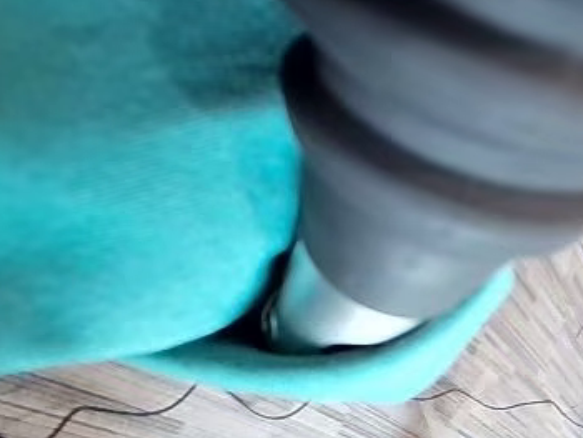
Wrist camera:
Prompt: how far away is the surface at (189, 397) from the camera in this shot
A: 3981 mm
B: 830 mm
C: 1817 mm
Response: B

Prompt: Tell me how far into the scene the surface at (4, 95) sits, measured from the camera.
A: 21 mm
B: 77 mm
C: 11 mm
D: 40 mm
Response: B

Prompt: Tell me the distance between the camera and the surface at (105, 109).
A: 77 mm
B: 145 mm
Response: A

